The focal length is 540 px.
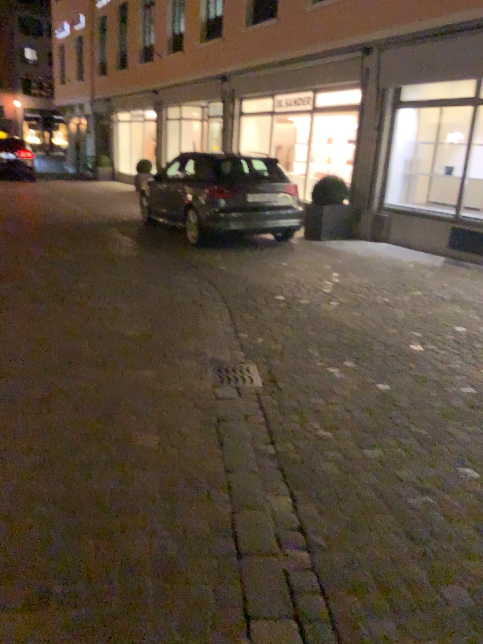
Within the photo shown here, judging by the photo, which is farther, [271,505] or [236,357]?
[236,357]

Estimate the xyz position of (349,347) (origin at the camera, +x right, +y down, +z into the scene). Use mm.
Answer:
(833, 246, 4113)

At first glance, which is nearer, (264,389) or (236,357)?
(264,389)

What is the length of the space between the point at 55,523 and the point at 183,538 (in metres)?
0.48

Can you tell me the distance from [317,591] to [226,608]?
315mm

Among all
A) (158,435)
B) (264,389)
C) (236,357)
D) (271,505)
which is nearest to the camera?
(271,505)

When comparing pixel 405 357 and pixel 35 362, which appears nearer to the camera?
pixel 35 362

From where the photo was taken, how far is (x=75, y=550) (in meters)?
1.87

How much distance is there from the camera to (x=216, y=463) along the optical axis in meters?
2.49

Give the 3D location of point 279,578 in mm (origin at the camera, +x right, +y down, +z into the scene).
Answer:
(131, 895, 1830)

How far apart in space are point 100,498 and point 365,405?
1.64 meters

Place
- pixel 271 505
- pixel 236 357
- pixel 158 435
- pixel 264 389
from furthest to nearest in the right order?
pixel 236 357 > pixel 264 389 > pixel 158 435 > pixel 271 505

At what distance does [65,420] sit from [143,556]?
1.10 m

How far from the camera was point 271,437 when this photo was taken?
2.76 meters

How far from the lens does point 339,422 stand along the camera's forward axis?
116 inches

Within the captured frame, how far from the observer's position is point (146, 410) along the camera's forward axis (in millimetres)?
2953

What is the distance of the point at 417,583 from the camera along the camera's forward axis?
1823 mm

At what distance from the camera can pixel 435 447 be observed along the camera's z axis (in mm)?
2691

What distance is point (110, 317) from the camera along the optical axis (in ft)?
14.7

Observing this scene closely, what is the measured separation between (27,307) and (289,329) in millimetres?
2231

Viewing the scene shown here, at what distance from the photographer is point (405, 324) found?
4.66 metres

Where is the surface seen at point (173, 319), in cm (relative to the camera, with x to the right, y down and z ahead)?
(-57, 4, 458)

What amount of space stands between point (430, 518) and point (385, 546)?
28 centimetres
